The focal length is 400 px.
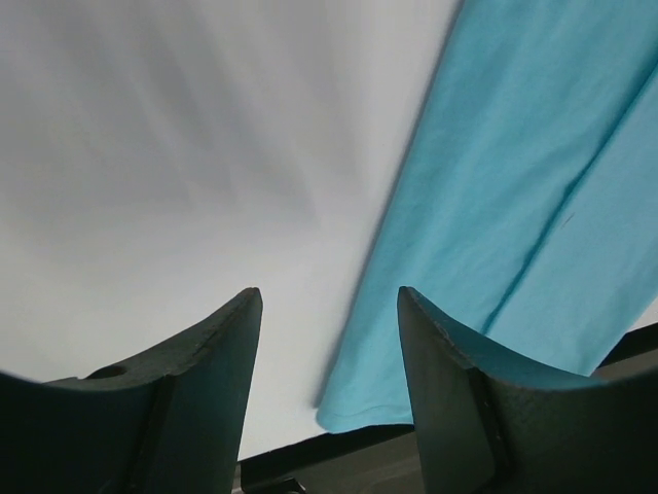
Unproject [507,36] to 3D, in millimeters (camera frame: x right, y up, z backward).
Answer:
(68, 84, -156)

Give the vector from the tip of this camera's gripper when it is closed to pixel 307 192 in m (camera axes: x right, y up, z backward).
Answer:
(-0.009, 0.043, -0.030)

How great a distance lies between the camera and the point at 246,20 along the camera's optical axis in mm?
137

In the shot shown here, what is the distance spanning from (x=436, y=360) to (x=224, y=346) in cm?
5.2

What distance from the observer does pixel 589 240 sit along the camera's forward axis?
23.1 cm

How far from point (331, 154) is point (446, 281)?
0.10m

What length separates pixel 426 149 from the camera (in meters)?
0.18

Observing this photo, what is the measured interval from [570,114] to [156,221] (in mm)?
190

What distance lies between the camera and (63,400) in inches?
1.74

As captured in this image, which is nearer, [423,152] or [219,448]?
[219,448]

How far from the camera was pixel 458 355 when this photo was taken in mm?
86

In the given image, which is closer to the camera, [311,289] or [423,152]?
[423,152]

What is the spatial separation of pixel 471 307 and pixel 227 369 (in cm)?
18.2

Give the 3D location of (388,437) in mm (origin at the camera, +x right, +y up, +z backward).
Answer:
(45, -152, -323)

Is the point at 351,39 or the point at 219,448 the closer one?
the point at 219,448

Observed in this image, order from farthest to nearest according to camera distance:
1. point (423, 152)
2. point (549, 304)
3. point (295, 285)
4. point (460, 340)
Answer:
point (549, 304) > point (295, 285) > point (423, 152) > point (460, 340)

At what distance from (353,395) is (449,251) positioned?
126mm

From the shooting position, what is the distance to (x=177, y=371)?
7.5 centimetres

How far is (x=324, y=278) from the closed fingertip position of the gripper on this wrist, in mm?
62

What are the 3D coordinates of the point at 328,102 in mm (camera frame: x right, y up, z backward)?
(-2, 58, -158)

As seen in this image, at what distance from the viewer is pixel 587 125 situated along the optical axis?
186 millimetres

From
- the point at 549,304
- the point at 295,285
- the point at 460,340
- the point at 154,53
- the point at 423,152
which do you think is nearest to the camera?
the point at 460,340

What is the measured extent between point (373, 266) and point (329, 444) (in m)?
0.18

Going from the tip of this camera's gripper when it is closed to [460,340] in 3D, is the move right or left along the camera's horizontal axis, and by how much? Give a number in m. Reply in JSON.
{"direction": "right", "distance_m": 0.032}

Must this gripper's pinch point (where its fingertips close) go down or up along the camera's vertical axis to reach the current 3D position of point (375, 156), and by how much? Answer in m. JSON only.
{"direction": "up", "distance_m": 0.059}

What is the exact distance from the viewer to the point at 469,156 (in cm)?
18.3

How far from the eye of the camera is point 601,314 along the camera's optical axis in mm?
278
